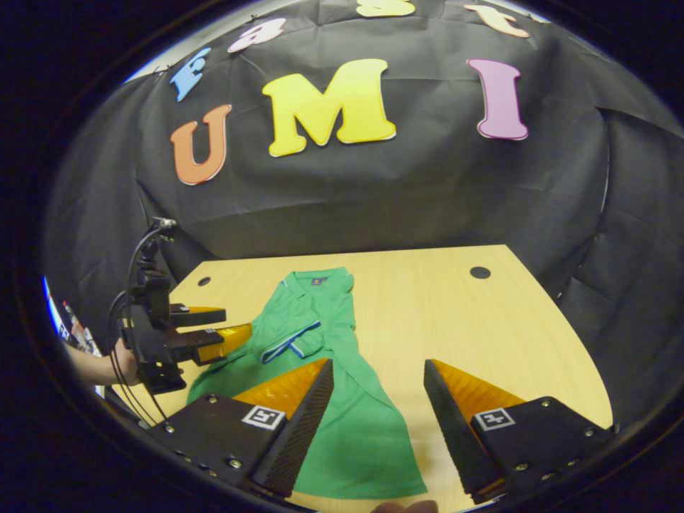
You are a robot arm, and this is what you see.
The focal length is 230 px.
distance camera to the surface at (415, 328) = 39.5 cm
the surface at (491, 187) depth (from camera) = 49.6 cm
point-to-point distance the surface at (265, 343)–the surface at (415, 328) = 29.3 cm
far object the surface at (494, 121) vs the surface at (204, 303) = The surface at (204, 303)
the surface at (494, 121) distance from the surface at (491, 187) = 21.6 cm
